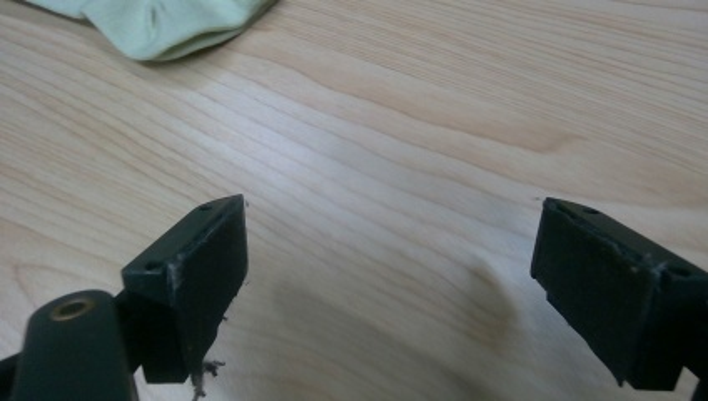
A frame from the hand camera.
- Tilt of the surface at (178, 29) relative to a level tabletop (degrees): 12
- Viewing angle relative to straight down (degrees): 24
